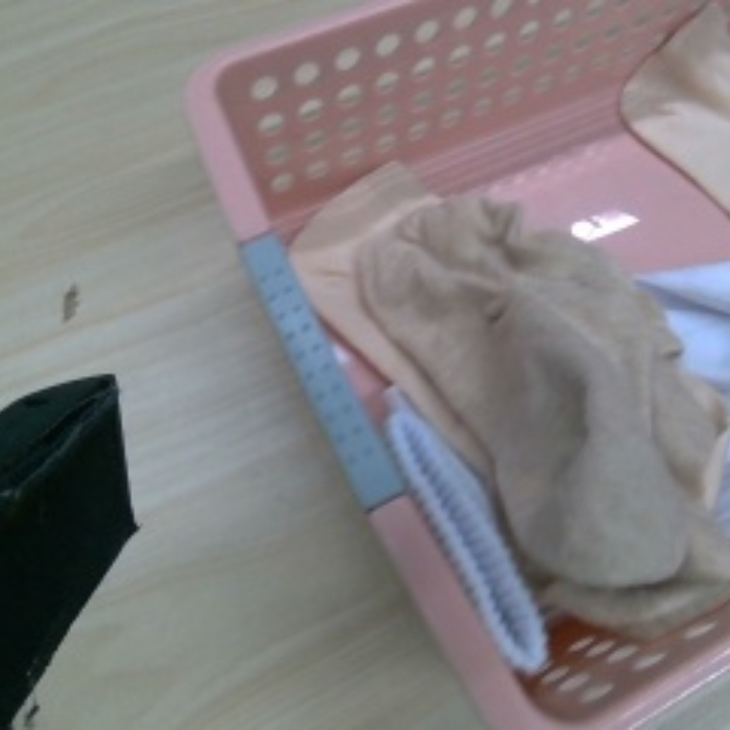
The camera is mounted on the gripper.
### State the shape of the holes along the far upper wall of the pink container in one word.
Round

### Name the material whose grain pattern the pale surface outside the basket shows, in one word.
Wood

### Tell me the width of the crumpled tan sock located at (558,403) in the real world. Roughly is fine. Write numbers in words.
Eight centimetres

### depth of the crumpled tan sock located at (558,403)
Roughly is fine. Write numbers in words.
Twenty centimetres

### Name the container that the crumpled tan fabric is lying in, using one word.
Basket

